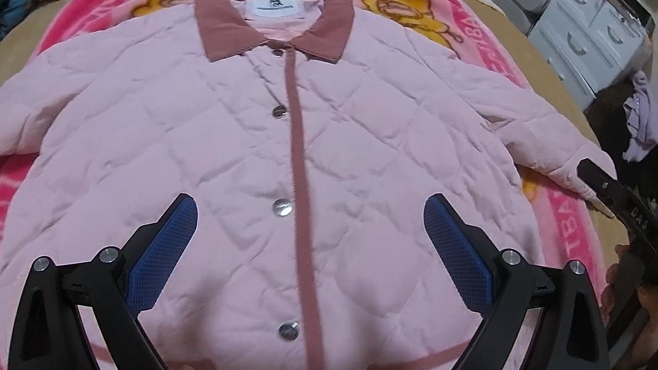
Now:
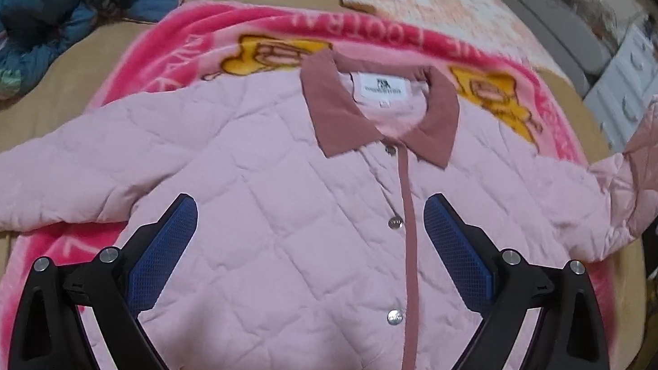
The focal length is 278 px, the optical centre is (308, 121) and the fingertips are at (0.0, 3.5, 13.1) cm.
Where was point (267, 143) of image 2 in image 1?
[159, 58]
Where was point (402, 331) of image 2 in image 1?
[291, 222]
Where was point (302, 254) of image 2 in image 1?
[182, 146]
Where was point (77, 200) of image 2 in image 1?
[3, 132]
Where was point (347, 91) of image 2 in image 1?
[237, 10]
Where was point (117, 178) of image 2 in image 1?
[33, 106]
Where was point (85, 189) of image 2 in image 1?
[9, 123]
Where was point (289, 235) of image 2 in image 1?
[170, 129]
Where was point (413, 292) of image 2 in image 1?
[300, 177]
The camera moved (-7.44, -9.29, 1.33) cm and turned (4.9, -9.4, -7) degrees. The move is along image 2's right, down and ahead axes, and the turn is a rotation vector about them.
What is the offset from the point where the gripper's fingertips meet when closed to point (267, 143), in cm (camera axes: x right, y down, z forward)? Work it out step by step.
Same point in image 1: (159, 58)
Lens distortion: too large to triangulate
Depth by eye ≈ 31.4 cm
Right of the camera = (x - centre x) · depth / focal length = (267 - 308) · 31.4 / 278 = -4.6 cm
Down from the camera = (y - centre y) · depth / focal length = (143 - 121) · 31.4 / 278 = 2.5 cm
Offset = (right, down, depth) - fingertips = (-4.6, 2.5, 31.4) - (0.0, 3.5, 13.1) = (-4.6, -1.0, 18.3) cm
If I closed now, would that point be between the fingertips? no
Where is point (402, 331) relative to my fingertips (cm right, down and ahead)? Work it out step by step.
Same point in image 1: (291, 222)
Lens distortion: too large to triangulate
Depth by eye ≈ 18.7 cm
Right of the camera ≈ 8.4 cm
Down from the camera ≈ 19.0 cm
Offset = (right, down, depth) - fingertips = (8.4, 19.0, 18.7) - (0.0, 3.5, 13.1) = (8.4, 15.5, 5.6) cm
If I closed now, would that point be between the fingertips? no
